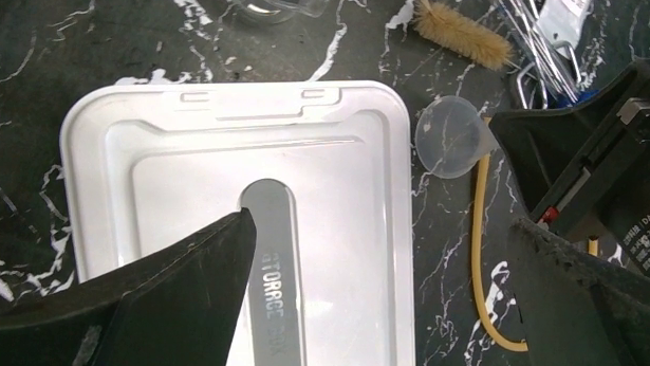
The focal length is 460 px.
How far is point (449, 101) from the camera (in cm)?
36.0
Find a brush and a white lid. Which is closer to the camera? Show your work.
Brush: pixel (446, 28), depth ~ 32.4 cm
White lid: pixel (175, 147), depth ~ 26.9 cm
Depths: 26.9 < 32.4
Answer: white lid
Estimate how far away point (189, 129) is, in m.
0.272
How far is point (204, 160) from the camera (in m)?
0.276
